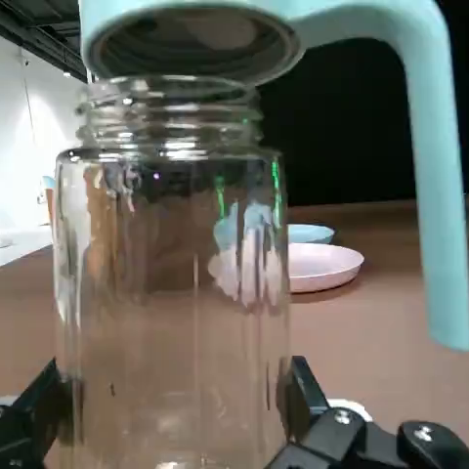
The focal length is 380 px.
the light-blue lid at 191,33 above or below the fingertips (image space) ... above
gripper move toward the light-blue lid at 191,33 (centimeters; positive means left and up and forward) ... -0.7, 10.9, -4.9
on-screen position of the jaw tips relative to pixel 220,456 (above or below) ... above
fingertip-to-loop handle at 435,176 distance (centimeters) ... 11.3
